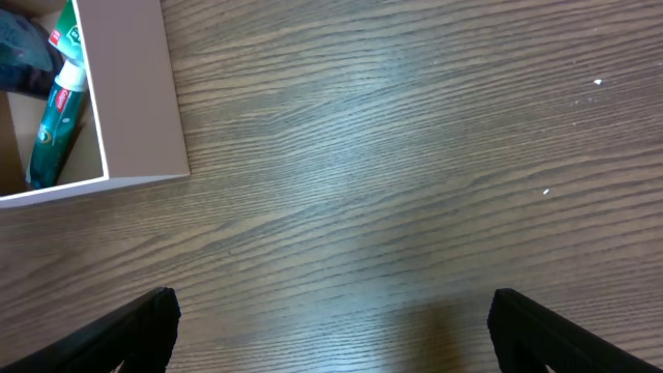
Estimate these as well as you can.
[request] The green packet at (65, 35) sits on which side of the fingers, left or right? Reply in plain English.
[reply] I'd say left.
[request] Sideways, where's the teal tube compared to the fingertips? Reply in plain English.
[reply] 9.8 inches to the left, approximately.
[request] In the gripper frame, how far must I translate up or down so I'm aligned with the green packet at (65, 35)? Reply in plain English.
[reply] Jog 2.7 inches up.
